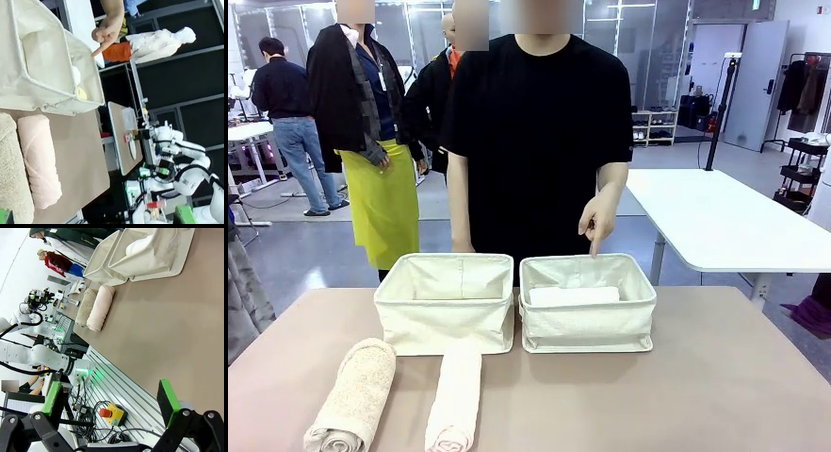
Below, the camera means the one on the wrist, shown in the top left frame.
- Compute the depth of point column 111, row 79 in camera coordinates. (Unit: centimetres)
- 444.9 centimetres
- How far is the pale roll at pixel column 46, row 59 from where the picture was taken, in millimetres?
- 742 millimetres
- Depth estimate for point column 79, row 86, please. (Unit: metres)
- 1.033 metres
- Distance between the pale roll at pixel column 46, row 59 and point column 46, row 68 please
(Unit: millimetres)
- 24 millimetres
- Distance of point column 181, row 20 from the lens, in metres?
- 4.223 metres
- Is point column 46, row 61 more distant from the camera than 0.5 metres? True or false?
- true
